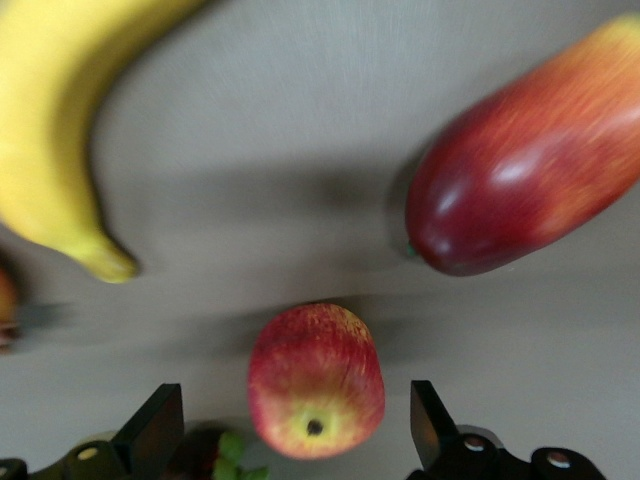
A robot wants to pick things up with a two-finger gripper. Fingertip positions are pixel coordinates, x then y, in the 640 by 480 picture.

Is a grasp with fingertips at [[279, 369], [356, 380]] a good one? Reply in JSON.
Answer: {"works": false, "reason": "too_narrow"}

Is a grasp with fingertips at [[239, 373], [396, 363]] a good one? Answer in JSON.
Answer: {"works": true}

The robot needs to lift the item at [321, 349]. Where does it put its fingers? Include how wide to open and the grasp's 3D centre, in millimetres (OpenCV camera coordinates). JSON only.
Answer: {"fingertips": [[232, 372], [402, 378]], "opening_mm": 89, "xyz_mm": [-3, 69, 203]}

